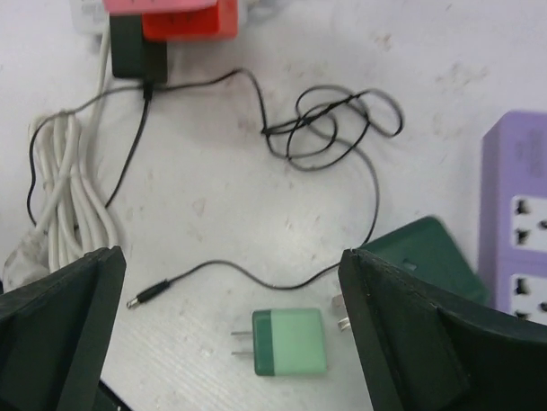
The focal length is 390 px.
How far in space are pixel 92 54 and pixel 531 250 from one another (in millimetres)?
396

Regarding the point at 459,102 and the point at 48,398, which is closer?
the point at 48,398

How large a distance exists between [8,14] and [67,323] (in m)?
0.454

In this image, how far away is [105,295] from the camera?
124 millimetres

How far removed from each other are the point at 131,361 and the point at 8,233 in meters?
0.162

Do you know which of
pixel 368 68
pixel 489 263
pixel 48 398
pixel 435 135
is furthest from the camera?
pixel 368 68

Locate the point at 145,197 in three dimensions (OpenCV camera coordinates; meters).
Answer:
(-0.106, -0.007, 0.317)

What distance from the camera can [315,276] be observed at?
0.280 m

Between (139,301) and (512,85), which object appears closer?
(139,301)

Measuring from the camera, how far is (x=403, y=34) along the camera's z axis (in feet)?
1.102

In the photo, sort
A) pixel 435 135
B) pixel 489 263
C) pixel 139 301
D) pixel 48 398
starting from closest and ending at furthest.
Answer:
pixel 48 398 < pixel 489 263 < pixel 139 301 < pixel 435 135

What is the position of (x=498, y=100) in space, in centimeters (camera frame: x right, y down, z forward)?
(17.0, -8.0, 31.0)

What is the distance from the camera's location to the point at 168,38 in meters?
0.286

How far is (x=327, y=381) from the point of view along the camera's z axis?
0.262m

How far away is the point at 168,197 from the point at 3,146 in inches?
7.17

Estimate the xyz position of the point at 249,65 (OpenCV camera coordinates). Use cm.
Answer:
(-2.2, -12.4, 34.4)

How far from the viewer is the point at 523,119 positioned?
0.890 feet

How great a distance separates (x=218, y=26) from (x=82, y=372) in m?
0.246

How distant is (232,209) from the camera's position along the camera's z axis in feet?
1.003

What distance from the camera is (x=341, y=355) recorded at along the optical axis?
266 millimetres

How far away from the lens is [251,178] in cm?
31.1

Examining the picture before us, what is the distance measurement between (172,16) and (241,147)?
0.360 feet

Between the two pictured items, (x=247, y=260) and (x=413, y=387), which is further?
(x=247, y=260)
